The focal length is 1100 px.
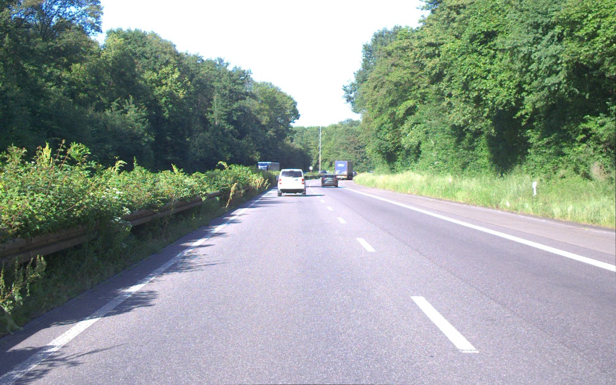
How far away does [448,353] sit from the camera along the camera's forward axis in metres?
9.14

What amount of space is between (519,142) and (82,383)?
190 ft

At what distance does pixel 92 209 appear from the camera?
1518 centimetres

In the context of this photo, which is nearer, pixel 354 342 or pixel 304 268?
pixel 354 342

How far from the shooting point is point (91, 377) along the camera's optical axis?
26.2 ft

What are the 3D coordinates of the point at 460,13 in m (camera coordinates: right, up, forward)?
(9.78, 11.00, 69.57)

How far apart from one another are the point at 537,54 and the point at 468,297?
31281mm

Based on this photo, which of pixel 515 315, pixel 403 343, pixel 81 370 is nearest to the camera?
pixel 81 370

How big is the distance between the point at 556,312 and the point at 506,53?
42.1 metres

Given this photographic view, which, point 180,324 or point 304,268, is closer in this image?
point 180,324

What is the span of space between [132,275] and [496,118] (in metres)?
46.0

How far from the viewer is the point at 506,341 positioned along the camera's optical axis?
978 centimetres

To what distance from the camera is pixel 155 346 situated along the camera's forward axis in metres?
9.37

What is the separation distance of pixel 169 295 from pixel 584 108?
33.9 meters

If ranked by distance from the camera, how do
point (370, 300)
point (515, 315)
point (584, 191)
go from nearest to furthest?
point (515, 315) < point (370, 300) < point (584, 191)

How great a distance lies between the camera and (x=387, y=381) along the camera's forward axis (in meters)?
7.94

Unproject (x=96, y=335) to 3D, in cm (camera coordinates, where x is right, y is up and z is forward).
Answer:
(-190, -132, 999)

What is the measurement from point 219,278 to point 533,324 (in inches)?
224

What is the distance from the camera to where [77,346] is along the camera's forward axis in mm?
9375

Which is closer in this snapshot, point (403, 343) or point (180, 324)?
point (403, 343)

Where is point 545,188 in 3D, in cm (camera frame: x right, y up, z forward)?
(903, 2, 4140)

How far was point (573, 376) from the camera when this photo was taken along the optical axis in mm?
8259

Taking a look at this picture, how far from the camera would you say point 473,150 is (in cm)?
7585
